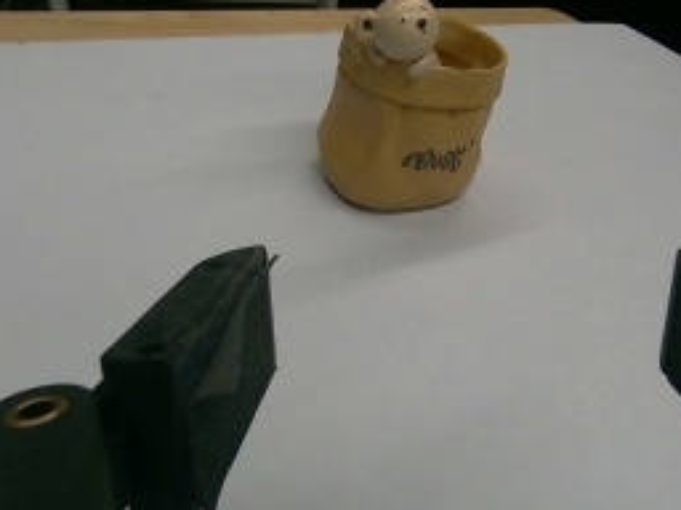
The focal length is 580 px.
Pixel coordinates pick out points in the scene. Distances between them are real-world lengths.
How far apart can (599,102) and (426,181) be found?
10.23 inches

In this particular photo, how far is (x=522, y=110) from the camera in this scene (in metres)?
0.420

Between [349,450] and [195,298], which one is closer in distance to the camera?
[195,298]

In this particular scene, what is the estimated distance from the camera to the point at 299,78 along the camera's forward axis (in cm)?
40.1

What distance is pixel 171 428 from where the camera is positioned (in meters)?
0.067

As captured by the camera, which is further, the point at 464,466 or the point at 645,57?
the point at 645,57

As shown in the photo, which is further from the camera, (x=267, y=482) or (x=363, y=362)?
(x=363, y=362)

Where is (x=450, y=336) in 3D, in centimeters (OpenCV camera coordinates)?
(4.6, 3.3, 23.4)

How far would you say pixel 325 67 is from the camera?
1.384ft

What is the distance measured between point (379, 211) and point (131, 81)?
0.177 m

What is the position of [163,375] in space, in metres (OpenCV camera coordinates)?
(-0.019, 0.013, 0.065)

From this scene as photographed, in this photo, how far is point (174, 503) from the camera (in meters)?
0.071

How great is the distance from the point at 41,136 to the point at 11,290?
0.109 metres

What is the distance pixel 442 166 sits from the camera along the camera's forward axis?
27.7 cm

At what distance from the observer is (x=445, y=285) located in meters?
0.257

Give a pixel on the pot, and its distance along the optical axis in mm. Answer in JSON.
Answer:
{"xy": [416, 118], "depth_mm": 256}

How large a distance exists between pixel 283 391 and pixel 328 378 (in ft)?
0.056

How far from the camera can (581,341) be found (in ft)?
0.790
